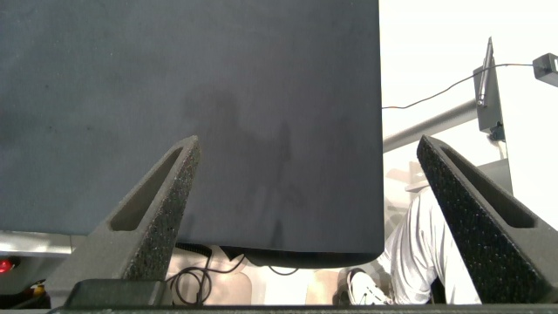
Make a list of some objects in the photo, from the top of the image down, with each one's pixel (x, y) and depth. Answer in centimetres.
- black cable: [174, 281], 92.1 cm
- white sneaker: [362, 289], 101.4 cm

